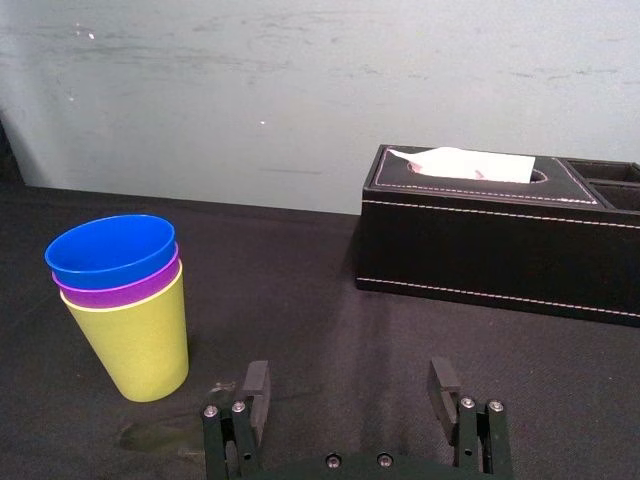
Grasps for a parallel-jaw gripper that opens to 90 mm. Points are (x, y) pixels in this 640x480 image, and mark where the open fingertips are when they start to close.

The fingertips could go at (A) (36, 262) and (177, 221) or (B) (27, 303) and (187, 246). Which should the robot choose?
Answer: B

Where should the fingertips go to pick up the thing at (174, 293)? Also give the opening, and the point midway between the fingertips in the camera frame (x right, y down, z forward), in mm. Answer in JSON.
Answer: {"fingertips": [[39, 310], [200, 264]], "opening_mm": 84, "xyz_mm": [-110, 22, 220]}

